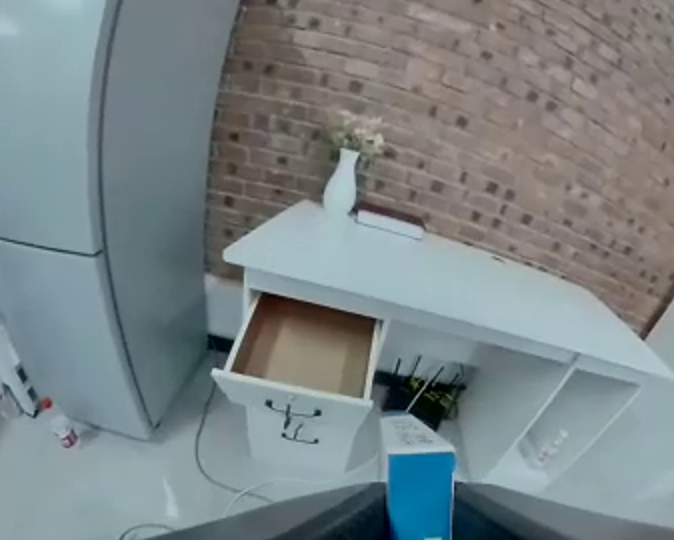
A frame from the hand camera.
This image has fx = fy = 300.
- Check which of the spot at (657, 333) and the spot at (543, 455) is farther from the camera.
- the spot at (657, 333)
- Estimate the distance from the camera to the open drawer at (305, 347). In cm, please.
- roughly 77.3 centimetres
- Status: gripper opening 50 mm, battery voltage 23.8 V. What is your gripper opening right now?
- My gripper opening is 50 mm.
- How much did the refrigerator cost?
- I can't tell what the refrigerator cost from a photo.
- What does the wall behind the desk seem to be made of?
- The wall seems to be made of brick, or a covering that looks like brick.
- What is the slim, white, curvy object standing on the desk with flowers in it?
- It's a vase.
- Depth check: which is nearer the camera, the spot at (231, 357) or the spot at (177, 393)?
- the spot at (231, 357)
